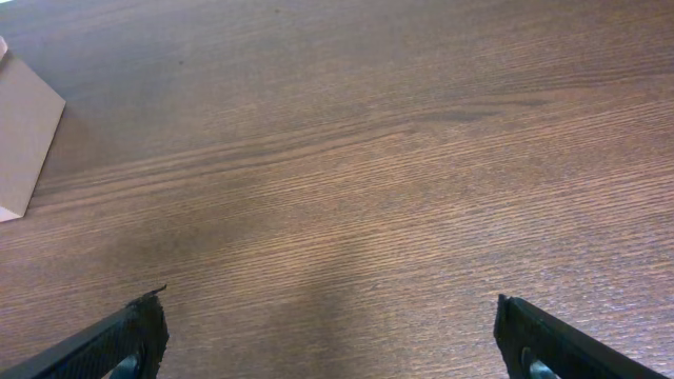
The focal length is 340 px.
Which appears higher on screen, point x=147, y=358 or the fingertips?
the fingertips
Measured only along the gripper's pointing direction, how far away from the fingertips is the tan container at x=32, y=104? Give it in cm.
22.1 centimetres
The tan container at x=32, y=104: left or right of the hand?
left
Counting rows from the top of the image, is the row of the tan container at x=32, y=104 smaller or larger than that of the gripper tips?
smaller
